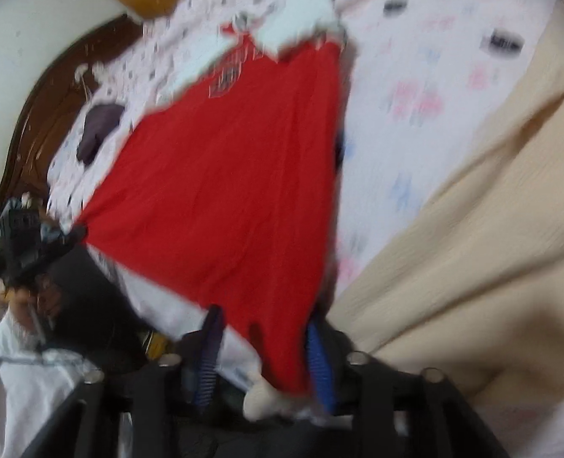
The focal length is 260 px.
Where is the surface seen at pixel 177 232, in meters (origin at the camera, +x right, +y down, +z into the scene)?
(-0.079, 0.002, 0.186)

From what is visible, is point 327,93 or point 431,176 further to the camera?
point 327,93

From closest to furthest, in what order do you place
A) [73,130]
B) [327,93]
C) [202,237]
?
1. [327,93]
2. [202,237]
3. [73,130]

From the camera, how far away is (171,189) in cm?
21.2

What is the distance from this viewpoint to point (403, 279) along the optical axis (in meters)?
0.087

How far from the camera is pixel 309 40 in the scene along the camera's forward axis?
7.69 inches

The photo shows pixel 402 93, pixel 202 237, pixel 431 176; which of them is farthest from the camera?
pixel 202 237

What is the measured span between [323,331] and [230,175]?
12.3 cm

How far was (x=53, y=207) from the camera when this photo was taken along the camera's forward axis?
74.9 centimetres

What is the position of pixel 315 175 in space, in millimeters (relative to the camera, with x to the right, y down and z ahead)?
(17, -27, 128)

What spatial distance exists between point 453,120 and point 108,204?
0.347 m

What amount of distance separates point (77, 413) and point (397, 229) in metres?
0.129

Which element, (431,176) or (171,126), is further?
(171,126)

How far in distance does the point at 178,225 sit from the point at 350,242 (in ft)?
0.442

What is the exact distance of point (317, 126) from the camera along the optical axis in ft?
0.455

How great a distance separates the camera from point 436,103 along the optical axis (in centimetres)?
10.3

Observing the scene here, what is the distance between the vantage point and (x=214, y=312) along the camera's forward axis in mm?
106

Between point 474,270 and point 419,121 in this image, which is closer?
point 474,270

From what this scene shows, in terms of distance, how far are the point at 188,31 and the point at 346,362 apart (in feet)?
3.693

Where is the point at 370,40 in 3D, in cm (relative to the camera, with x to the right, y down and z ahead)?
(7.2, -14.9, 15.6)

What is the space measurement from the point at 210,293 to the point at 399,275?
0.369ft

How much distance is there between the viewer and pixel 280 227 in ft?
0.431

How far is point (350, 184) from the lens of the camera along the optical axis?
0.387ft
